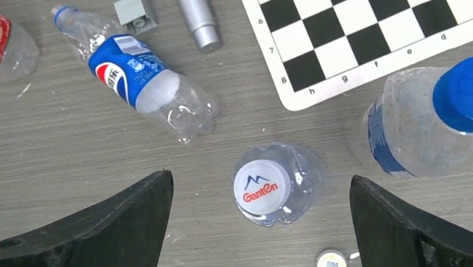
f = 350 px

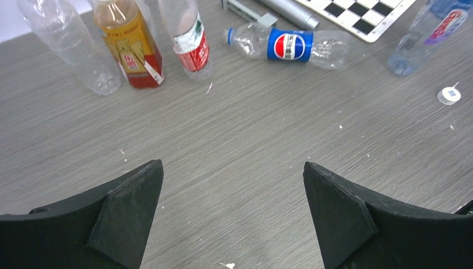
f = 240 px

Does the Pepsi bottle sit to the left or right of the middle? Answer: right
